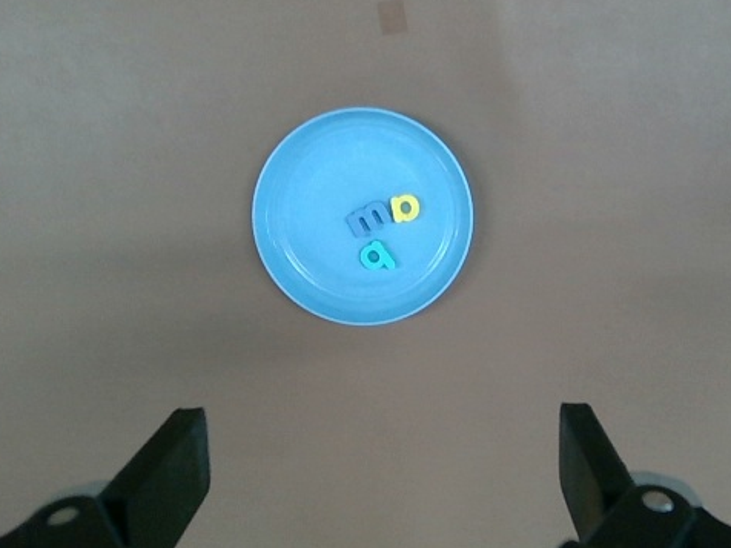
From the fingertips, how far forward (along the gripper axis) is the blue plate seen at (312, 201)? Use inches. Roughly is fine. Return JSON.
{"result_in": 15}
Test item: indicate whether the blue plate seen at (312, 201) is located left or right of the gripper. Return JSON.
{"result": "left"}
